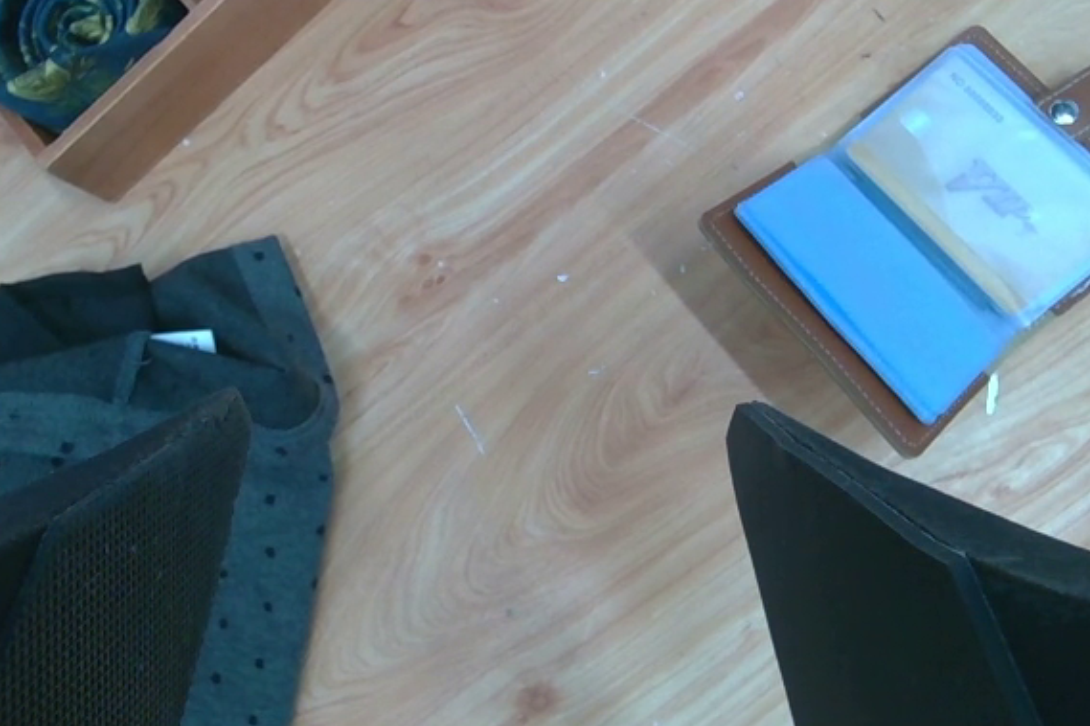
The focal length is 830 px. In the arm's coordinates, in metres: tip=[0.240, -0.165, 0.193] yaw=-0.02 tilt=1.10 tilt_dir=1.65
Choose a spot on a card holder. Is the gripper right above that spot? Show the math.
Card holder: pixel (1089, 102)
Spot straight below the gripper: (577, 450)
Gap right in the image ≈ 0.190 m
Gap up in the image ≈ 0.127 m
Image right, in the arm's axes = (cos(yaw), sin(yaw)) = (cos(-0.02), sin(-0.02)) = (1.000, -0.020)
Image up, in the arm's axes = (-sin(yaw), cos(yaw)) = (0.020, 1.000)
Move = gap right × image right + gap up × image up = 0.190 × (1.000, -0.020) + 0.127 × (0.020, 1.000) = (0.193, 0.123) m
Goal = tip + move = (0.240, -0.165) + (0.193, 0.123) = (0.433, -0.042) m
Length of the move = √(0.193² + 0.123²) = 0.229 m
Lined up (within 0.02 m)? 0.229 ≥ 0.02, so no
